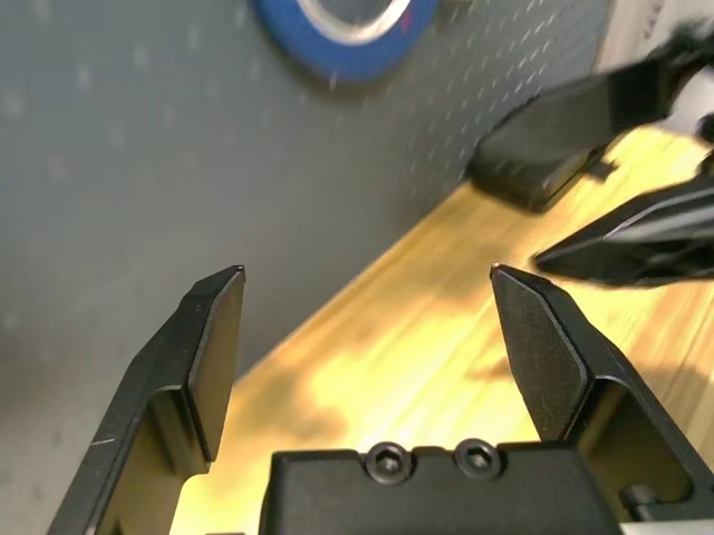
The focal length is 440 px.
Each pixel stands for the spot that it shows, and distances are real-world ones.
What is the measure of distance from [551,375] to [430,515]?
0.053 m

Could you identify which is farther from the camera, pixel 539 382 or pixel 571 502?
pixel 539 382

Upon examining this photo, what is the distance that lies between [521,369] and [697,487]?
5.0 centimetres

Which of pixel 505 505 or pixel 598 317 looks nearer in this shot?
pixel 505 505

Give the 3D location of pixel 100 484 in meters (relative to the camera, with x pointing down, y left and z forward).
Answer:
(0.031, 0.037, 0.062)

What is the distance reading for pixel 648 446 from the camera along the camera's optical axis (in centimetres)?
7.5

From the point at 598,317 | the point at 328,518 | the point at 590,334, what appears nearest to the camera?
the point at 328,518

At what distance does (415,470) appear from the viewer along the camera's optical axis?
63 mm

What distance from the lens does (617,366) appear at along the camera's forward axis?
0.276 ft

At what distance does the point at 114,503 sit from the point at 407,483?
1.64 inches

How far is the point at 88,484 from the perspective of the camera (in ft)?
0.204

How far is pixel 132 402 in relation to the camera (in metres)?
0.074

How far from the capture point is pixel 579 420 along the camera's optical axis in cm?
8.9

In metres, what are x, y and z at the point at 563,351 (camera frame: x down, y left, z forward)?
(0.017, -0.043, 0.092)

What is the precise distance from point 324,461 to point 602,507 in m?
0.039

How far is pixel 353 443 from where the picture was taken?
0.290m

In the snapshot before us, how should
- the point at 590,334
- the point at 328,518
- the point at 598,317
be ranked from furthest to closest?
the point at 598,317
the point at 590,334
the point at 328,518

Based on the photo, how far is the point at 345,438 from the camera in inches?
11.55

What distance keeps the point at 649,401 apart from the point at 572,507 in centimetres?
3.2

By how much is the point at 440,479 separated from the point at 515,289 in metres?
0.067

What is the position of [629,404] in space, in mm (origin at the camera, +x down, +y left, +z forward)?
(25, -50, 80)

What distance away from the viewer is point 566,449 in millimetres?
66
